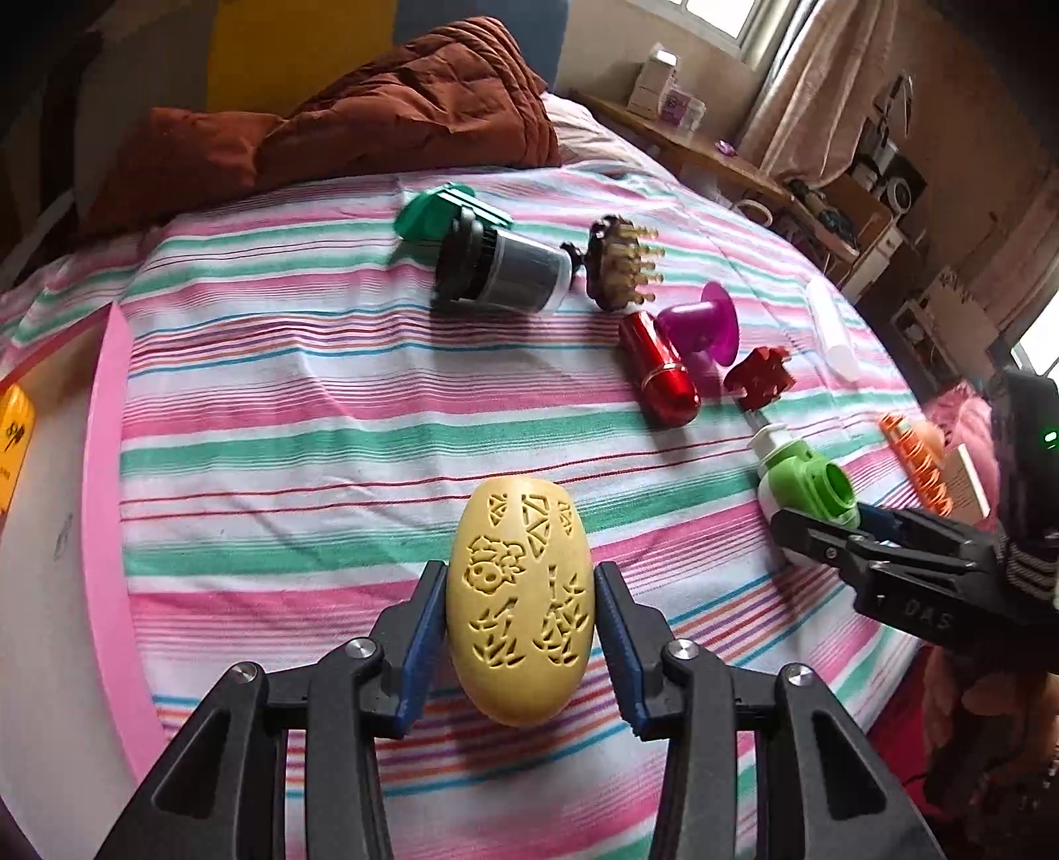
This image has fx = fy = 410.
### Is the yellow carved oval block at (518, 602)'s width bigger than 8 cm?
No.

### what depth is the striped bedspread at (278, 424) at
~15 cm.

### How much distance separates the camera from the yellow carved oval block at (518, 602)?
~10 cm.

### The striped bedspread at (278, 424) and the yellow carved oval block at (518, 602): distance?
~12 cm.

